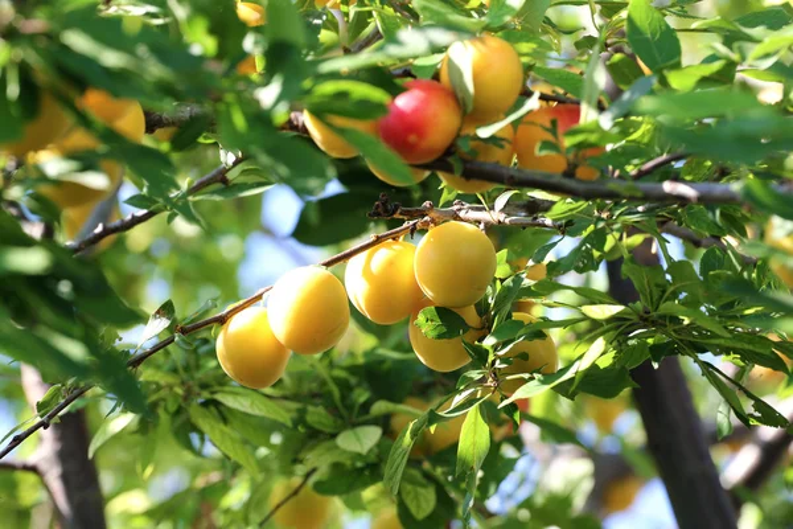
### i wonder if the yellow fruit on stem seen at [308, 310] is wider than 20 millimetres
yes

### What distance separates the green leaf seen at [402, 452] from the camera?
608 millimetres

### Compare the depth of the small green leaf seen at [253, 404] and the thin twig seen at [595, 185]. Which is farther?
the small green leaf

